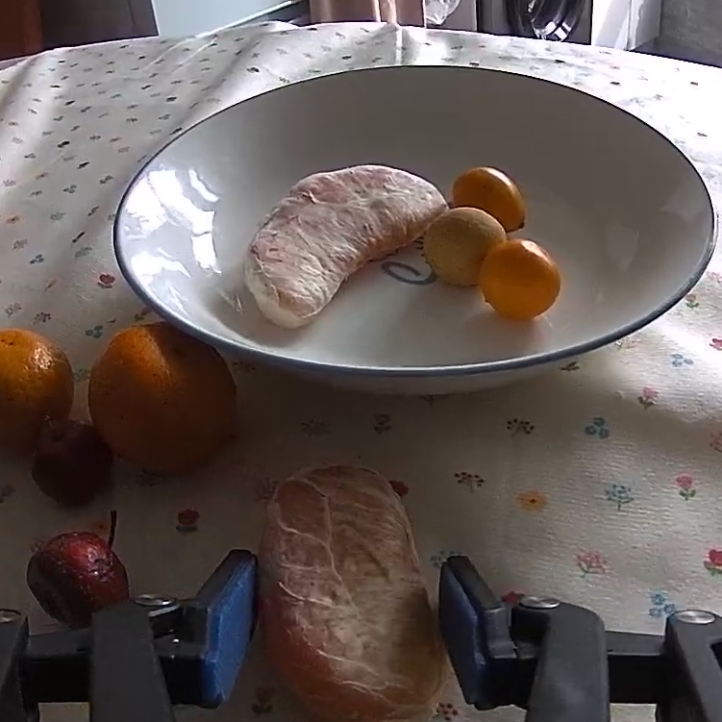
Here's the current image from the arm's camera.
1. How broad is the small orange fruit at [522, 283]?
2.5 centimeters
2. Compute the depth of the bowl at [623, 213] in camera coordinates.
24.8 centimeters
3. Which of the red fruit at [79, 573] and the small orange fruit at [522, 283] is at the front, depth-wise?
the red fruit
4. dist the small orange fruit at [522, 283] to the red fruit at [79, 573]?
15.2 centimeters
